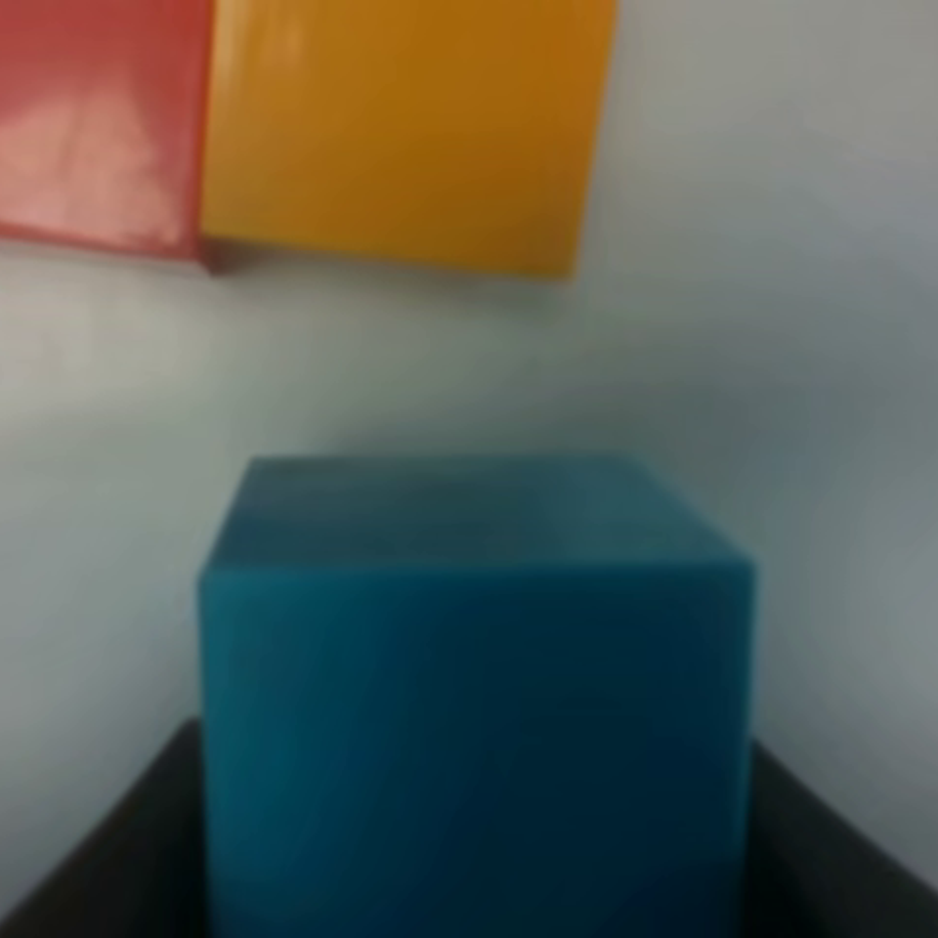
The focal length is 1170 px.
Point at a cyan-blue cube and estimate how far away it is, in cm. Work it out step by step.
Position in the image: (475, 684)
Edges: (204, 696), (749, 696)
Span in pixels = 749 - 204 = 545 px
True span ~ 4.2 cm
Depth = focal length * true span / span in pixels = 1170 * 4.2 / 545 = 9.0 cm
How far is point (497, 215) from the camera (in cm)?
12.3
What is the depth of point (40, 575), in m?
0.157
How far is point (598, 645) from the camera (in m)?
0.090
